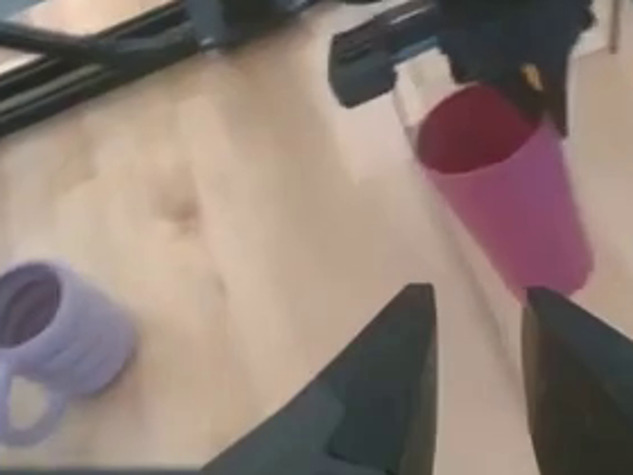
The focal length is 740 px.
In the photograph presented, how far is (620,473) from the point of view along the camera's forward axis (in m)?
0.07

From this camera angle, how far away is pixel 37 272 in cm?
61.6

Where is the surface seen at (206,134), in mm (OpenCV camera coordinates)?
(-109, -106, 771)

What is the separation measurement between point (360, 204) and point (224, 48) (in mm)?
260

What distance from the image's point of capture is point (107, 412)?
2.142 ft

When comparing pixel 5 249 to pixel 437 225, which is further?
pixel 5 249

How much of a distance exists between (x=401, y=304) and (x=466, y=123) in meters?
0.32

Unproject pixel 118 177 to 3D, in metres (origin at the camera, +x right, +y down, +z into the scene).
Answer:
(-0.197, -0.062, 0.775)

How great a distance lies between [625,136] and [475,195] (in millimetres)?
276

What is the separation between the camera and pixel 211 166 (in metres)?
0.75

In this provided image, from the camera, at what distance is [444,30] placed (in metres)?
0.34

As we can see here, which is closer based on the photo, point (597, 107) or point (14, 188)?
point (597, 107)

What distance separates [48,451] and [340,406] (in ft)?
2.12

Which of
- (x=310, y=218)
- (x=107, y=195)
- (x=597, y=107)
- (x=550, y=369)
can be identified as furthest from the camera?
(x=107, y=195)

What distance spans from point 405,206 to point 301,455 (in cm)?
61.3

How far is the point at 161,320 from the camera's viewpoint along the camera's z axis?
2.233 ft

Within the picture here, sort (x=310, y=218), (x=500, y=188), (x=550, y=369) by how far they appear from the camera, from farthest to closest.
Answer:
(x=310, y=218) > (x=500, y=188) > (x=550, y=369)

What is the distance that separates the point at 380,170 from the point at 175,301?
221 mm

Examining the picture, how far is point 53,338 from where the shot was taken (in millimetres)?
584

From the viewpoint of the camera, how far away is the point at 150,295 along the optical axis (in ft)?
2.29

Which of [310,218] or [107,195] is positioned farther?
[107,195]

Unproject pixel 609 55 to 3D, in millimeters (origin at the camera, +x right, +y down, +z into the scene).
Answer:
(261, -163, 621)

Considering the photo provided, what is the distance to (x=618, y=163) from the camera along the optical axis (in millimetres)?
571
